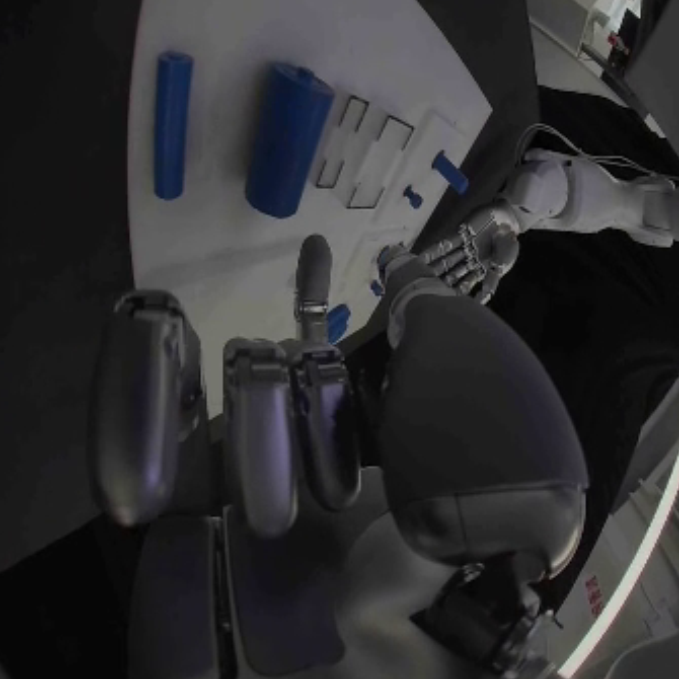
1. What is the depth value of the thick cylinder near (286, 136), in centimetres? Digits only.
11.1
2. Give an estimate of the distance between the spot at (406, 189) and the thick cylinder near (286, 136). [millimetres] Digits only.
191
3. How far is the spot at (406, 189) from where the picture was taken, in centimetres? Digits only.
26.7
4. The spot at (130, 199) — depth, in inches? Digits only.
4.0
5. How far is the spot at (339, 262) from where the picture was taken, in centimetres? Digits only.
28.8
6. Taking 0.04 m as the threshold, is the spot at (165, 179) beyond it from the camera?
yes
